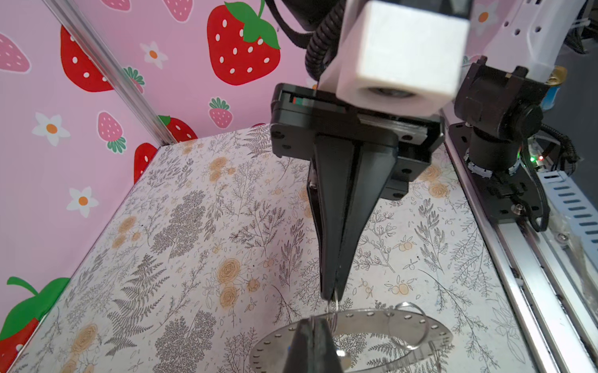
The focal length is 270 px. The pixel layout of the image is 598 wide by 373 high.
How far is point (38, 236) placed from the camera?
529 millimetres

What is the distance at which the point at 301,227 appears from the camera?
0.442m

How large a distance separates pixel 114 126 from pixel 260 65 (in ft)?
1.298

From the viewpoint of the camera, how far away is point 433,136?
15.4 cm

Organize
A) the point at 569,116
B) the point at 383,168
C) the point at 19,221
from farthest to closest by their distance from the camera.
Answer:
the point at 19,221
the point at 569,116
the point at 383,168

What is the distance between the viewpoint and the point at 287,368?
0.072m

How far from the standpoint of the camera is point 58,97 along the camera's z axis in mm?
589

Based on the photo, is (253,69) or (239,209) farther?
(253,69)

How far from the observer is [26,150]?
1.737 feet

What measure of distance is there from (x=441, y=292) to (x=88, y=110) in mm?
788

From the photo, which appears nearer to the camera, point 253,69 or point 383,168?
point 383,168

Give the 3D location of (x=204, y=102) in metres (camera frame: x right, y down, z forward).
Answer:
(-0.256, -0.217, 0.746)

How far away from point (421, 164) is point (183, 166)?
2.064 feet

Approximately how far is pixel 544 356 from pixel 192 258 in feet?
1.572

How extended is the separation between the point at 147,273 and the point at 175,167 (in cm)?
28.0

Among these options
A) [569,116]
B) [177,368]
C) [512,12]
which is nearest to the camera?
[512,12]

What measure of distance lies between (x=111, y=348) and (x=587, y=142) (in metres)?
0.756

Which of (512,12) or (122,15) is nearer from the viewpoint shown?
(512,12)

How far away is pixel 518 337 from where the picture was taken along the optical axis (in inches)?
10.43

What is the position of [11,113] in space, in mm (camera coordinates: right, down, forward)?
(-521, -127, 516)

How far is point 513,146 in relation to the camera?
13.32 inches

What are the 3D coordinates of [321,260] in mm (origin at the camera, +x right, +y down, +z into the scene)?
(13, 39, 151)

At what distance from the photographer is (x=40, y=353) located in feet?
1.465
